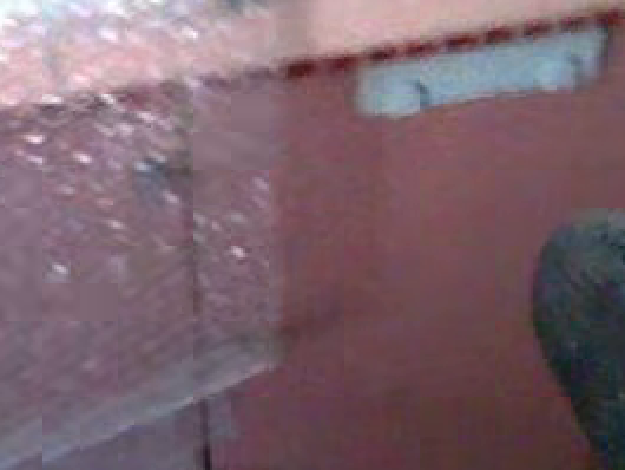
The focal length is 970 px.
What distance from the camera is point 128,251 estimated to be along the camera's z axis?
44.1 cm

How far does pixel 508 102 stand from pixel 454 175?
54 mm

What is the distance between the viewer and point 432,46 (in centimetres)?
45.1

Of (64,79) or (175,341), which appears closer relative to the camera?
(64,79)

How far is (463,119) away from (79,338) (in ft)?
0.81

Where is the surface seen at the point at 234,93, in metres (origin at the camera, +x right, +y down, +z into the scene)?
(-0.034, -0.060, 0.404)

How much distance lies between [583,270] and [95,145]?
12.74 inches

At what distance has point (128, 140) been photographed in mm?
401

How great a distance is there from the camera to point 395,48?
17.43 inches

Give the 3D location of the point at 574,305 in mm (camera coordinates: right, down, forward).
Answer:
(26, 7, 102)

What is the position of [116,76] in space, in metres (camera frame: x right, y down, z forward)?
(-0.080, -0.064, 0.378)

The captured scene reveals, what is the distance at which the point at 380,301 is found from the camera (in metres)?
0.64

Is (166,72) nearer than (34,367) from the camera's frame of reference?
Yes

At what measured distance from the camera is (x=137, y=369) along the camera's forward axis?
50.0 cm

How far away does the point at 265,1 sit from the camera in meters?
0.39

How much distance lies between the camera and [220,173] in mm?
430

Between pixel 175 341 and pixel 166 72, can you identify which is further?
pixel 175 341

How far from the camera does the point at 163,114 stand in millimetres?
398

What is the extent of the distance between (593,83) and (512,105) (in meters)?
0.05

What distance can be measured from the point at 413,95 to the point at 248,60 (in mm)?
153

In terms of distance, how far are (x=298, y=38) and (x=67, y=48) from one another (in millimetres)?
107
